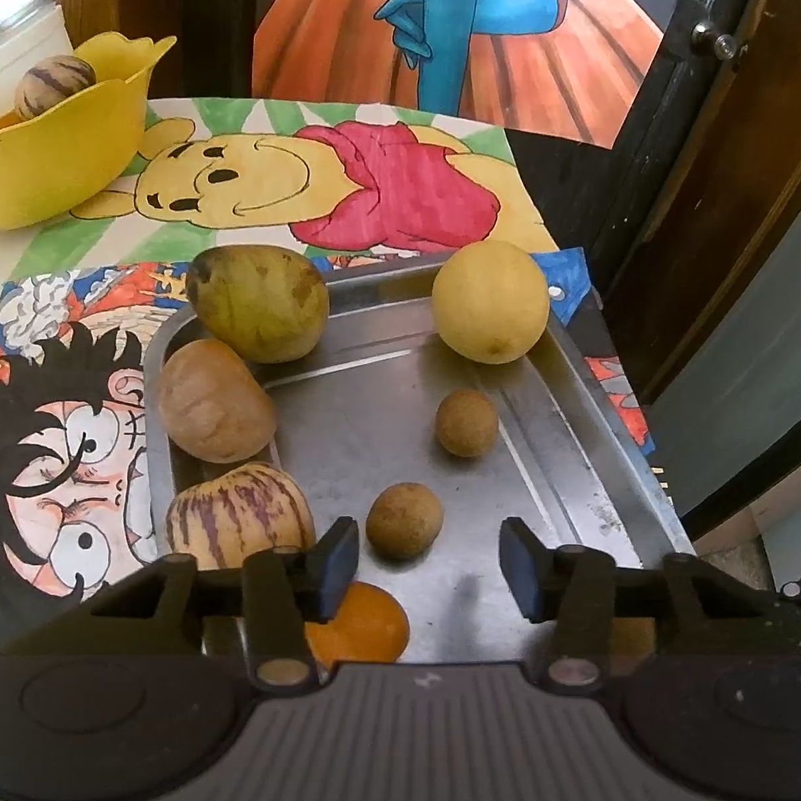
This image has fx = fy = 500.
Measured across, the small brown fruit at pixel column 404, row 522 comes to 3.0 cm.
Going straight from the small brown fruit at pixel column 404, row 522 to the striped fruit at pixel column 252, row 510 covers 5.7 cm.
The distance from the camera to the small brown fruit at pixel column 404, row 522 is 17.4 cm.
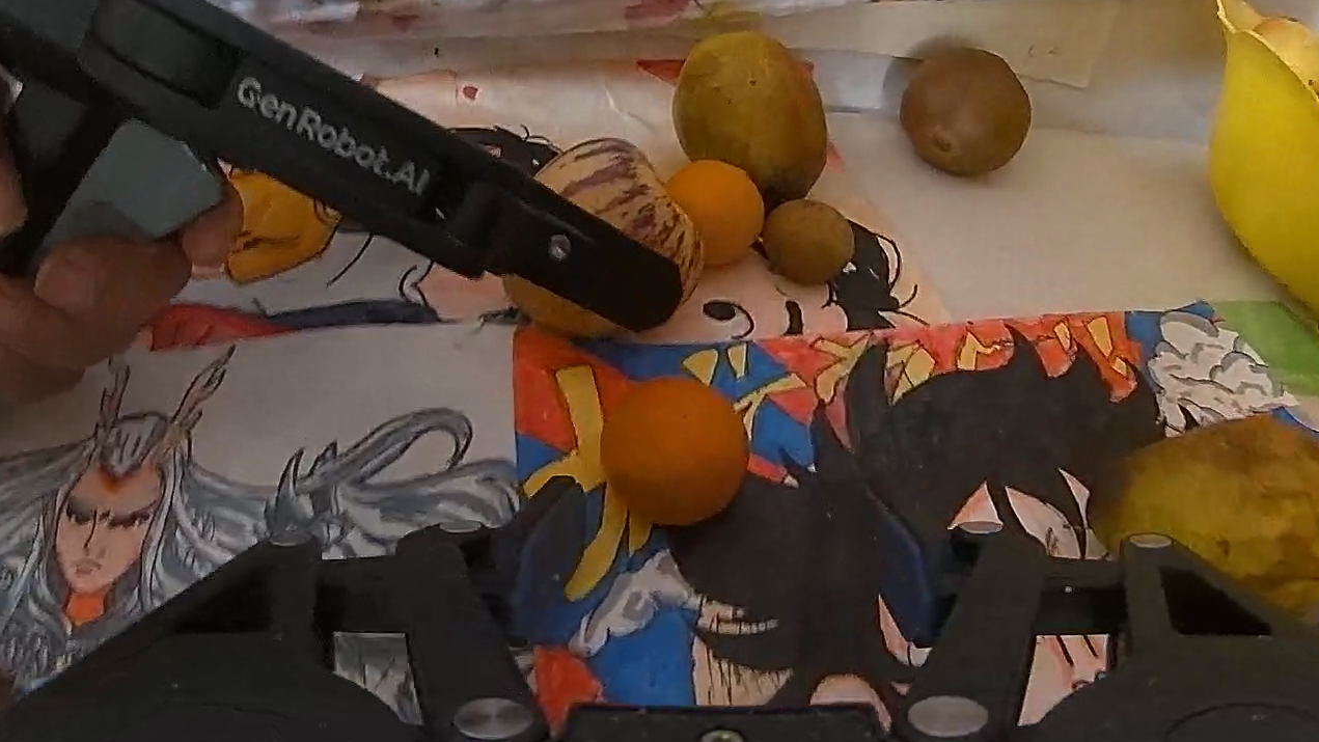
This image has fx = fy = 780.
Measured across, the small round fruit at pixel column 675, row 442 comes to 3.3 cm.
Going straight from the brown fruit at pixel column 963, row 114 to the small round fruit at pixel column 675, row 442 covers 20.4 cm.
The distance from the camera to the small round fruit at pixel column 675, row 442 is 16.2 cm.
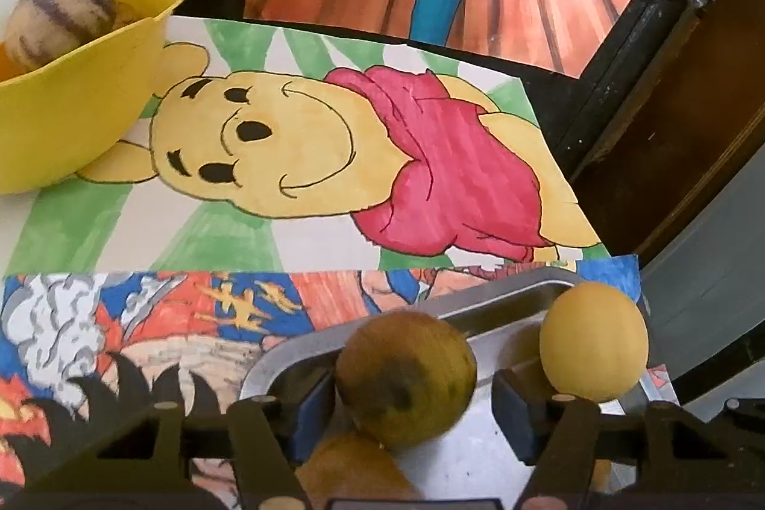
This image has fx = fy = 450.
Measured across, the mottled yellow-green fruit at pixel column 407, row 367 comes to 4.3 cm.
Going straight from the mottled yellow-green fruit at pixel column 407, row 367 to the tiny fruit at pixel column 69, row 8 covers 18.6 cm.
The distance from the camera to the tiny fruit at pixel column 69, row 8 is 11.1 cm.
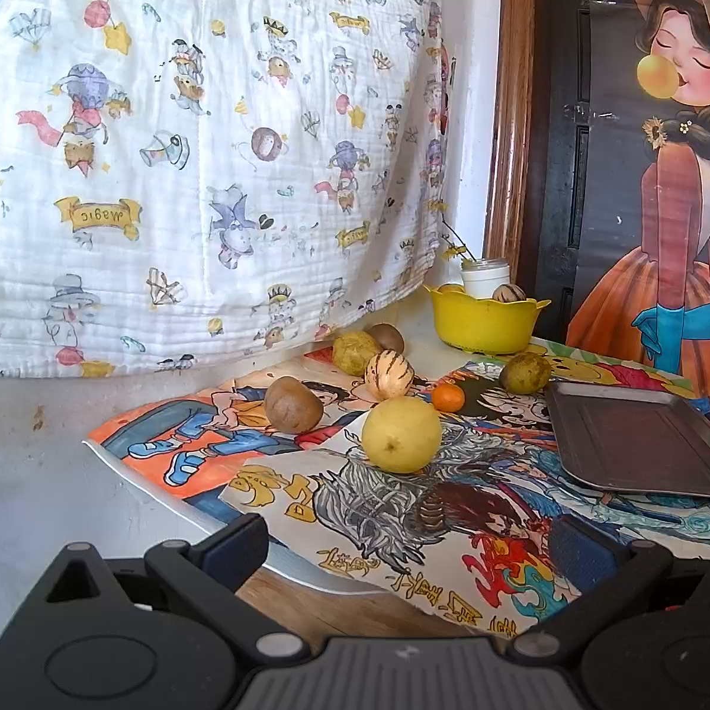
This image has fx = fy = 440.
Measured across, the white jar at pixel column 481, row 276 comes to 7.6 cm.
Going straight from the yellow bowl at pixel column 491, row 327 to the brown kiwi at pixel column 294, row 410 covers 42.1 cm.
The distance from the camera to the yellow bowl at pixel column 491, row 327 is 67.1 cm.
